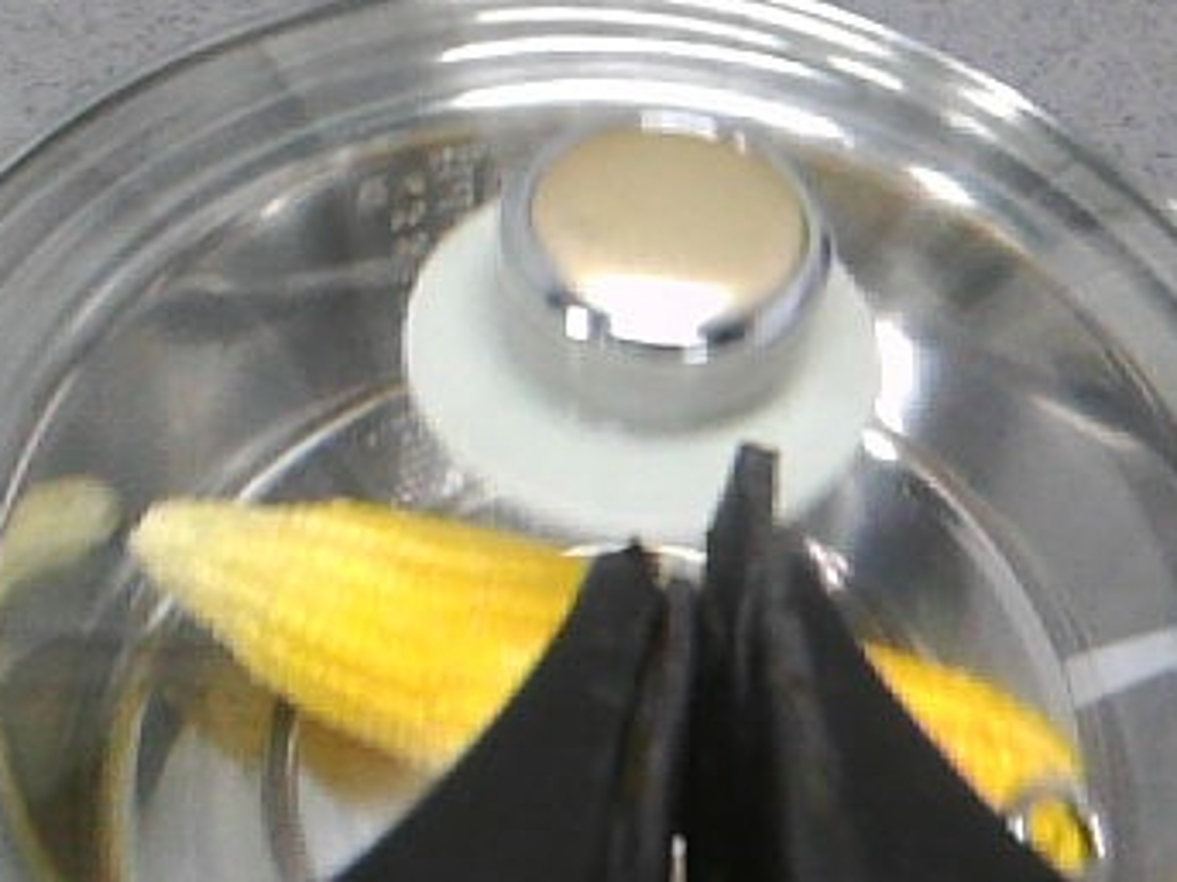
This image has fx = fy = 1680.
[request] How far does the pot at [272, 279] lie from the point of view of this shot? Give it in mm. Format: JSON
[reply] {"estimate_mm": 326}
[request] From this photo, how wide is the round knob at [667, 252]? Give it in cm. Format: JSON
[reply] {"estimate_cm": 4.2}
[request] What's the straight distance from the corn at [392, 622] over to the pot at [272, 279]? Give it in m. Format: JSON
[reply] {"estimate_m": 0.072}
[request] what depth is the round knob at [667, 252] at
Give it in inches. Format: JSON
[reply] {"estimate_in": 8.7}
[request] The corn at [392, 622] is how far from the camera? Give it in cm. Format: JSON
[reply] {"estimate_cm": 30.2}
